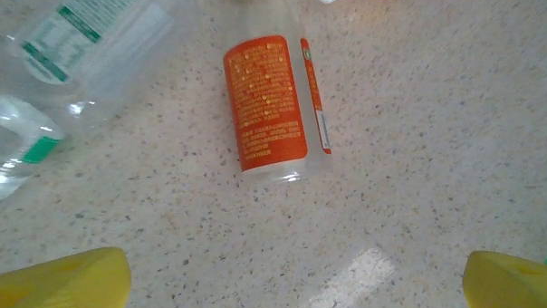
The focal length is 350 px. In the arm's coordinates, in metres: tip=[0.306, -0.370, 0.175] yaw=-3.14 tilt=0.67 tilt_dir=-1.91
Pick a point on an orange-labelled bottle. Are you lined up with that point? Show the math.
Orange-labelled bottle: pixel (272, 103)
Going straight down, the gripper lands at: (236, 222)
Gap right in the image ≈ 0.012 m
Gap up in the image ≈ 0.071 m
Image right, in the arm's axes = (cos(yaw), sin(yaw)) = (cos(-3.14), sin(-3.14)) = (-1.000, -0.002)
Image up, in the arm's axes = (-sin(yaw), cos(yaw)) = (0.002, -1.000)
Move = gap right × image right + gap up × image up = 0.012 × (-1.000, -0.002) + 0.071 × (0.002, -1.000) = (-0.012, -0.071) m
Goal = tip + move = (0.306, -0.370) + (-0.012, -0.071) = (0.294, -0.441) m
Length of the move = √((-0.012)² + (-0.071)²) = 0.072 m
Lined up (within 0.02 m)? 0.072 ≥ 0.02, so no
